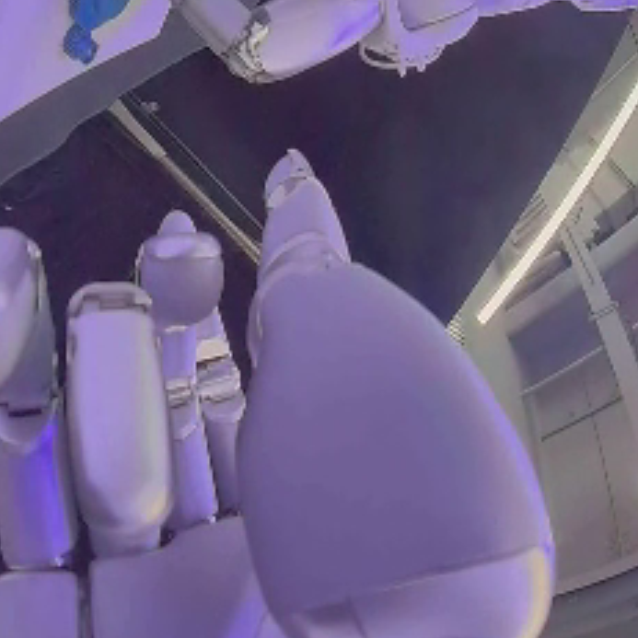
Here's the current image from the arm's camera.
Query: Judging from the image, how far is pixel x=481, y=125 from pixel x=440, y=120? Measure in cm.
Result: 16.6
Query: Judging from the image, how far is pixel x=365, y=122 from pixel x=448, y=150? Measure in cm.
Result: 30.8
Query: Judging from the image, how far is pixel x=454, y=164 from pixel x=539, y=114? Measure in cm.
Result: 40.1
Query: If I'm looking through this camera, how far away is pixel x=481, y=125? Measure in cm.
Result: 116.7
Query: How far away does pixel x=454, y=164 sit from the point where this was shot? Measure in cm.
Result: 121.0
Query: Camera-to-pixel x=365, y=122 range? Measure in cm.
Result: 111.3
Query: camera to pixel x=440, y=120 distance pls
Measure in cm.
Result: 114.1
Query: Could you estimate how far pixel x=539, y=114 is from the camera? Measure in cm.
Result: 118.0
